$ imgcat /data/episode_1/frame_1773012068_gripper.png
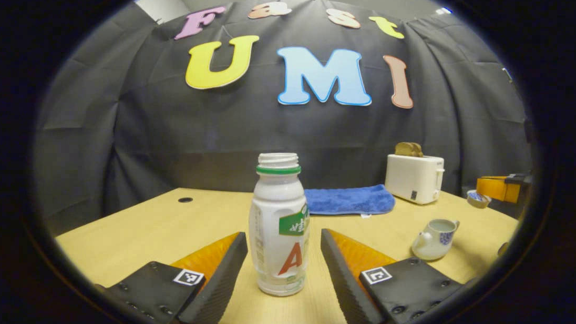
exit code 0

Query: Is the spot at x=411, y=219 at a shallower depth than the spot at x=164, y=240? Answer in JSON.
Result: {"estimate": false}
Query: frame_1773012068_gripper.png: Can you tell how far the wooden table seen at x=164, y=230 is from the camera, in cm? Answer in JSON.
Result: {"estimate_cm": 30}
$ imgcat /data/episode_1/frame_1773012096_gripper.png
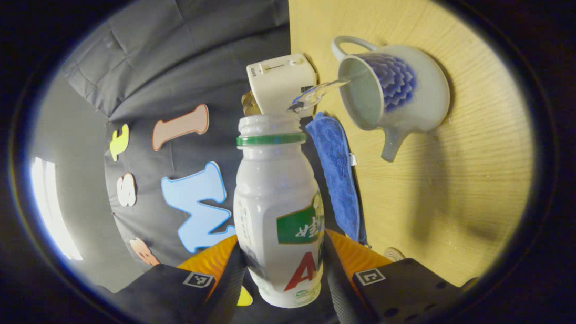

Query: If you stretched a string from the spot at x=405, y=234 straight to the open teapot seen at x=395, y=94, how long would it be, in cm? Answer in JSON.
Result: {"estimate_cm": 23}
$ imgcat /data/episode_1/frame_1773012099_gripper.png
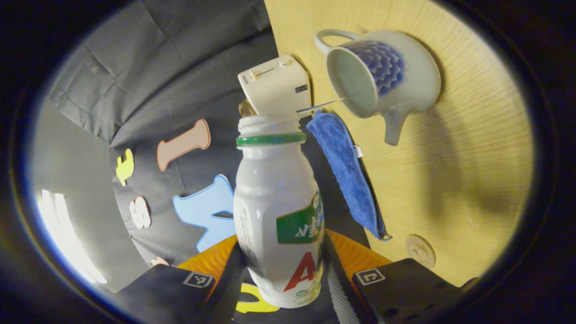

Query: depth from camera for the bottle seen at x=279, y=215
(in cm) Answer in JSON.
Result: {"estimate_cm": 9}
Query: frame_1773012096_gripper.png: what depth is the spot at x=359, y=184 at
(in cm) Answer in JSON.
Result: {"estimate_cm": 34}
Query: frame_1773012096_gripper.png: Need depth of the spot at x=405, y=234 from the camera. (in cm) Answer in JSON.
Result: {"estimate_cm": 19}
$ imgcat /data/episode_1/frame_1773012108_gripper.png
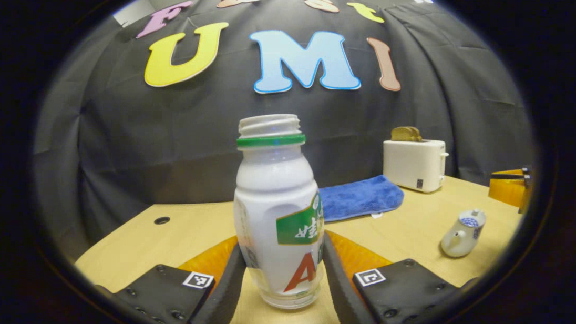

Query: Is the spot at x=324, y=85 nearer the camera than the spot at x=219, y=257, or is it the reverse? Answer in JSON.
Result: {"estimate": "spot at x=219, y=257"}
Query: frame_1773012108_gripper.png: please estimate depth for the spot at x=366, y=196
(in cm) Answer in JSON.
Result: {"estimate_cm": 41}
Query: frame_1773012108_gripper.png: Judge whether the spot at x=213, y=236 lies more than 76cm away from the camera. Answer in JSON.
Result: {"estimate": false}
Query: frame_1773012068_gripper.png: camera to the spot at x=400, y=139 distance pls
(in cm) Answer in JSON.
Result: {"estimate_cm": 63}
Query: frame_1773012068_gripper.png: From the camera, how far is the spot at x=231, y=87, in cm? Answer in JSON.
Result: {"estimate_cm": 60}
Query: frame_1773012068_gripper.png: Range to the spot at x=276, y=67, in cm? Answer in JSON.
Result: {"estimate_cm": 60}
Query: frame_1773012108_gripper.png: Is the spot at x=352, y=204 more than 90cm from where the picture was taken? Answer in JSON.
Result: {"estimate": false}
